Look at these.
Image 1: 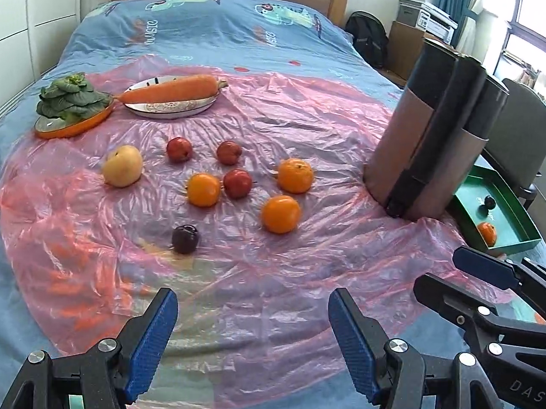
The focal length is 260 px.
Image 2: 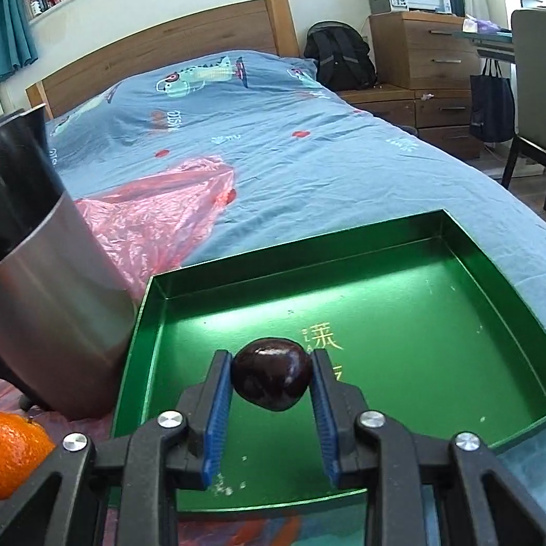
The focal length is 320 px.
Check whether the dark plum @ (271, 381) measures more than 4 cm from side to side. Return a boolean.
False
